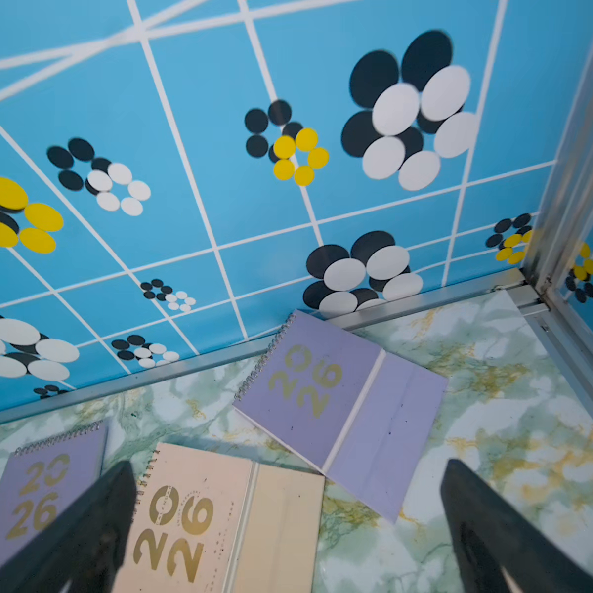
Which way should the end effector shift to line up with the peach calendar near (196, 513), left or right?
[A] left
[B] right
[A] left
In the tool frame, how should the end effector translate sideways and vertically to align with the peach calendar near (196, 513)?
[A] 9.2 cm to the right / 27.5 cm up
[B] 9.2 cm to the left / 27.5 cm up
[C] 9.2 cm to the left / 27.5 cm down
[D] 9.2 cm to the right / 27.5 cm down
[C] 9.2 cm to the left / 27.5 cm down
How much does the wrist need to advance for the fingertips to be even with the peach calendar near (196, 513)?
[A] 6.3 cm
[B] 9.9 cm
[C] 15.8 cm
[C] 15.8 cm
